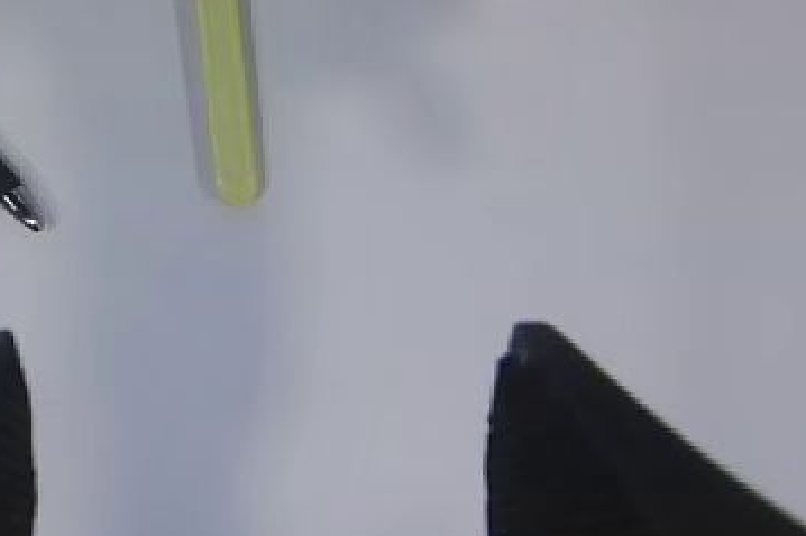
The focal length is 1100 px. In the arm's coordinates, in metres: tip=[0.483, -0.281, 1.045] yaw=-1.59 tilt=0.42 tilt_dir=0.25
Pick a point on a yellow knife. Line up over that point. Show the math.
Yellow knife: at (225, 14)
Spot straight below the gripper: (324, 182)
Gap right in the picture ≈ -0.033 m
Gap up in the picture ≈ 0.057 m
Picture right, in the arm's axes = (cos(yaw), sin(yaw)) = (cos(-1.59), sin(-1.59)) = (-0.019, -1.000)
Picture up, in the arm's axes = (-sin(yaw), cos(yaw)) = (1.000, -0.019)
Move = gap right × picture right + gap up × picture up = -0.033 × (-0.019, -1.000) + 0.057 × (1.000, -0.019) = (0.058, 0.032) m
Goal = tip + move = (0.483, -0.281) + (0.058, 0.032) = (0.541, -0.249) m
Distance to move = √(0.058² + 0.032²) = 0.066 m
Lined up before moving (within 0.02 m)? 0.066 ≥ 0.02, so no
